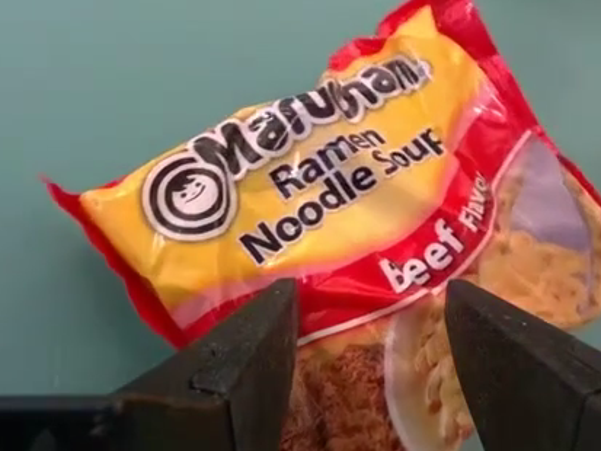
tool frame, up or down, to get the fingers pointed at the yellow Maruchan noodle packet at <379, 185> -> Up.
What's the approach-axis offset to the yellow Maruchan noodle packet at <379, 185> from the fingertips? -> Roughly 1.5 centimeters.
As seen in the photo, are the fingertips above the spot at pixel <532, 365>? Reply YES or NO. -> YES.
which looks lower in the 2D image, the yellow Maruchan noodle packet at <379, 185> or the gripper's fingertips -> The gripper's fingertips.
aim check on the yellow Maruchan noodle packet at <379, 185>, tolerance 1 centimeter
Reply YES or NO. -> NO.
